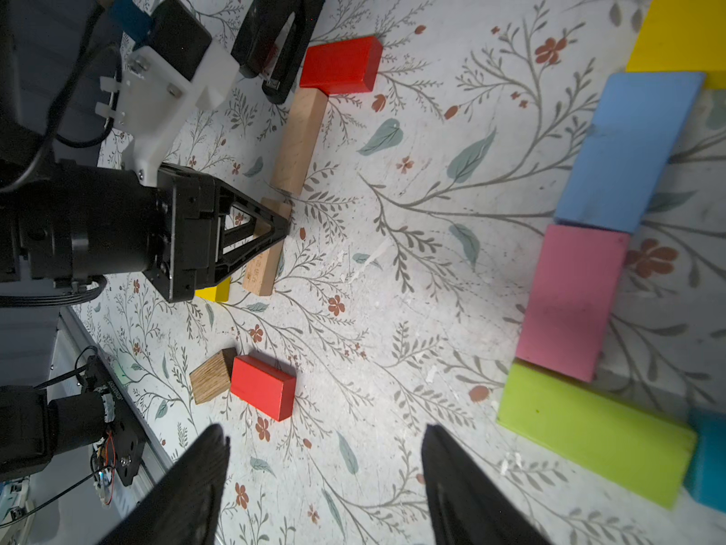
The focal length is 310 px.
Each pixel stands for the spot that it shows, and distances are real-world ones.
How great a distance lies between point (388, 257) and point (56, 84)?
2.092ft

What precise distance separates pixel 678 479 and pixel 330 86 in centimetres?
26.2

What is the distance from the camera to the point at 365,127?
0.221 m

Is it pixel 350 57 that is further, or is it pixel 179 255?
pixel 350 57

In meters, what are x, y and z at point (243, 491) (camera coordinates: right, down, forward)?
(-0.106, 0.178, 0.259)

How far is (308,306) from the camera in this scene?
0.237 m

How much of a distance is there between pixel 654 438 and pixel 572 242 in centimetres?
7.6

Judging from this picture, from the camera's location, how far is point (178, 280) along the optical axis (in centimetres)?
16.4

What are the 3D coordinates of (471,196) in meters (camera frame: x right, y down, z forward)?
(0.061, -0.041, 0.184)

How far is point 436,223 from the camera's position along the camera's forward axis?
193 mm

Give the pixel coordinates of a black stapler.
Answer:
(277, 42)

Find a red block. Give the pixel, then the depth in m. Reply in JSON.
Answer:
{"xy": [340, 64], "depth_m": 0.216}

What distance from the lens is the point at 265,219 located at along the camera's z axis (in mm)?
216

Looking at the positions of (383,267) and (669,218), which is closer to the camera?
(669,218)

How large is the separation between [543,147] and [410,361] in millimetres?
131

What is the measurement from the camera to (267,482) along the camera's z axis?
24.6cm

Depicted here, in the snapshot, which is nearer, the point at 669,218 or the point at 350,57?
the point at 669,218

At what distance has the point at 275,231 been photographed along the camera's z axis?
230 millimetres

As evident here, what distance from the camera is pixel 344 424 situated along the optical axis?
21.5 centimetres
